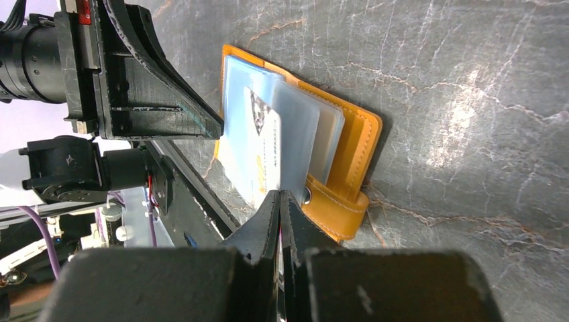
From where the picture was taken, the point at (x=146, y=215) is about 52.2 cm away.
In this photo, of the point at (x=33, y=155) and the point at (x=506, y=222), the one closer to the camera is the point at (x=506, y=222).
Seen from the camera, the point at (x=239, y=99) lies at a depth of 21.9 cm.
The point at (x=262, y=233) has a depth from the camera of 8.8 cm.
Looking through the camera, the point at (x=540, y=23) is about 8.9 cm away.
